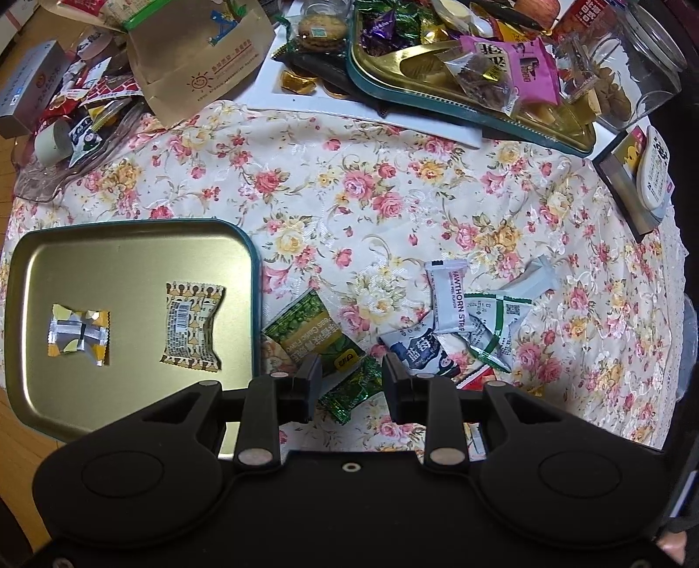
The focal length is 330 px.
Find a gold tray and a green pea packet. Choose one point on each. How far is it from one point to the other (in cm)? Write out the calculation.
Gold tray: pixel (115, 267), depth ≈ 24.0 cm
Green pea packet: pixel (304, 328), depth ≈ 24.2 cm
Gap in the image plane ≈ 18.8 cm
Depth gap = 24.2 - 24.0 = 0.2 cm
Straight-line distance = √(gap in the image plane² + depth gap²) = √(18.8² + 0.2²) = 18.8 cm
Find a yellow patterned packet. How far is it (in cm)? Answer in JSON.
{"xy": [192, 302], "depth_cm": 23.4}
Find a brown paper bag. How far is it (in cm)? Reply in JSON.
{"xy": [180, 74], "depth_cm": 21.5}
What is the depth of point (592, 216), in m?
0.285
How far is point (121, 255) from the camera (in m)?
0.242
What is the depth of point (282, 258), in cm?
25.9
